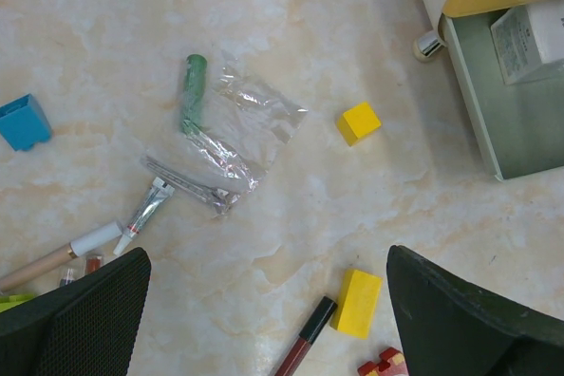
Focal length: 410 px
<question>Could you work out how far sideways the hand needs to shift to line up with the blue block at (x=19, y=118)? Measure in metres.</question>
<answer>Looks like 0.197 metres left.</answer>
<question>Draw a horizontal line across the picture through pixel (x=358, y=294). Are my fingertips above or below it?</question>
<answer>The fingertips appear above pixel (x=358, y=294) in the picture.</answer>
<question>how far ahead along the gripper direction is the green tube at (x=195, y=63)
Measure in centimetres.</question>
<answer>That'd be 23.7 centimetres.</answer>
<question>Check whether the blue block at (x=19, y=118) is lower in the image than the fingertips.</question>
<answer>No.</answer>
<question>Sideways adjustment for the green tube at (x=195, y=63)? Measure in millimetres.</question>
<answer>63 millimetres left.</answer>
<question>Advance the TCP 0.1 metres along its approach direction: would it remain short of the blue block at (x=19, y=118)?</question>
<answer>Yes.</answer>
